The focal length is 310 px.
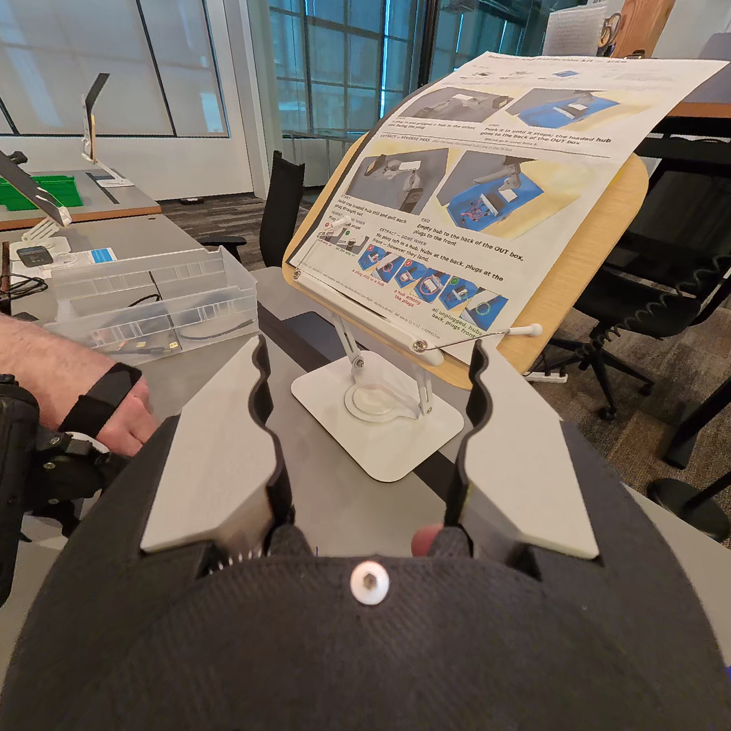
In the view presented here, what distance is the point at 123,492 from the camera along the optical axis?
0.068 meters

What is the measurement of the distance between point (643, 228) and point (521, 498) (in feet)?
6.652

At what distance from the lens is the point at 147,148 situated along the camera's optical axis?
13.221ft

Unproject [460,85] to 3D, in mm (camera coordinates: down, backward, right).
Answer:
(-354, -398, 121)

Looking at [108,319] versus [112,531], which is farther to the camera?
[108,319]

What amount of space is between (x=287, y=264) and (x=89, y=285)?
42.2cm

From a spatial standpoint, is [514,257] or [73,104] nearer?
[514,257]

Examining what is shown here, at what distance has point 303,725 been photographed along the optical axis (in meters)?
0.037

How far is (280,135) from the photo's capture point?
461.6cm

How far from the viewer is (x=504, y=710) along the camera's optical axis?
3.8cm

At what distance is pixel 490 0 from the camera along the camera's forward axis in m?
3.683

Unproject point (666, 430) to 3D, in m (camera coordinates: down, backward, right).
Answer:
(0.315, -1.511, 1.471)

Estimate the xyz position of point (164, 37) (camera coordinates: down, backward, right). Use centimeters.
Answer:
(-379.5, -368.7, -232.3)

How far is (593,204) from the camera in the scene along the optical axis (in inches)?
9.60

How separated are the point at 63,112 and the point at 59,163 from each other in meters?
0.519

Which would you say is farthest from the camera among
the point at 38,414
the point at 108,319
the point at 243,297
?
the point at 243,297

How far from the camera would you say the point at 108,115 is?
3.706m

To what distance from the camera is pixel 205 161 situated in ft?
14.688

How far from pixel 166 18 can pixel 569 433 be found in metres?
5.788

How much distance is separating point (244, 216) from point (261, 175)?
105.8 centimetres

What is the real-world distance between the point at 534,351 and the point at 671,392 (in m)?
2.175

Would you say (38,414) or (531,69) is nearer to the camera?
(38,414)

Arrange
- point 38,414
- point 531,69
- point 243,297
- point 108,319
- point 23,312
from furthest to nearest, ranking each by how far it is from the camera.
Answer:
point 23,312, point 243,297, point 108,319, point 531,69, point 38,414
